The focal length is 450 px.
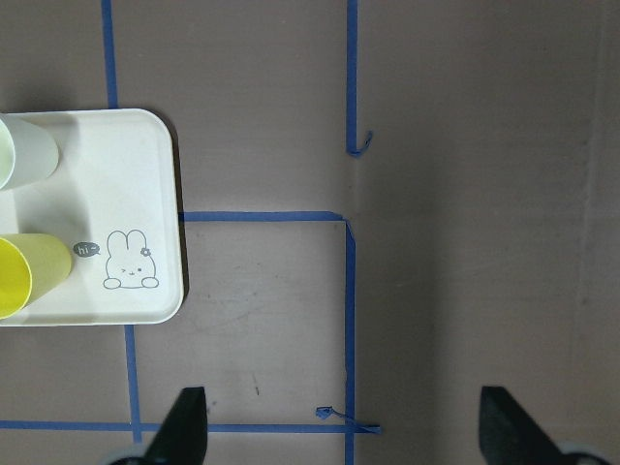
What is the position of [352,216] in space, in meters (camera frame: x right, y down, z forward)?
(0.041, -0.019, 0.464)

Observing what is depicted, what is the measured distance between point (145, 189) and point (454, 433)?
42.6 cm

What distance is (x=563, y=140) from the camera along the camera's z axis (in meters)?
0.447

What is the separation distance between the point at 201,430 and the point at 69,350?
43.3 centimetres

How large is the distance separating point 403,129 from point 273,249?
180 millimetres

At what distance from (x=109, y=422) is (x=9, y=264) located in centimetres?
20.5

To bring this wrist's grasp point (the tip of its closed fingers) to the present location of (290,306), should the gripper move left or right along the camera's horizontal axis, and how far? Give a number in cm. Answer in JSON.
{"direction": "left", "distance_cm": 3.6}

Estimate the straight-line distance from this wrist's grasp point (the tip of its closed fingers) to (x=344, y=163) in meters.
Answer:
0.323

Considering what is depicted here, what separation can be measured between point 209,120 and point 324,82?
120 mm

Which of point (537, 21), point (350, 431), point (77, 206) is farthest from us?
point (350, 431)

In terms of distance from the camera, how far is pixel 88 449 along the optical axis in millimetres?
513

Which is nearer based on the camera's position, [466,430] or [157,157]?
[157,157]

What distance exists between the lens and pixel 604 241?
0.461m

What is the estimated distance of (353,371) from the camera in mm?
490

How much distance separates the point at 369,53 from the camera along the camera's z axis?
1.438 feet

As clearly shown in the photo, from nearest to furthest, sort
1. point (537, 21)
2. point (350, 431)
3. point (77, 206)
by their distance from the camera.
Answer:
point (537, 21) → point (77, 206) → point (350, 431)

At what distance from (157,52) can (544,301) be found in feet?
1.545

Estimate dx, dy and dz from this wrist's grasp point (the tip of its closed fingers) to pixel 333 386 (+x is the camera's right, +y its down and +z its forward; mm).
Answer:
(11, 109, 333)

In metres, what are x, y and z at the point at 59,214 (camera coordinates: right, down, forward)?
(-0.265, -0.021, 0.471)

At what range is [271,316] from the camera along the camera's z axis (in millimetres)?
483

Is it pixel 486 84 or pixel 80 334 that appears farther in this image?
pixel 80 334

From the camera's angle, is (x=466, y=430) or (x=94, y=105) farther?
(x=466, y=430)

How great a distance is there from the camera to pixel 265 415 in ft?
1.643

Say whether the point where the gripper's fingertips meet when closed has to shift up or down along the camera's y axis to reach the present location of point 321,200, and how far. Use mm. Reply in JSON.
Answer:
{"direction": "up", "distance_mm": 93}

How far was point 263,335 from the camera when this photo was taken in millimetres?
486

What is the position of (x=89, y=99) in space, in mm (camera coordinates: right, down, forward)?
(-224, -136, 452)

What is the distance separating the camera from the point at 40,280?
41.9cm
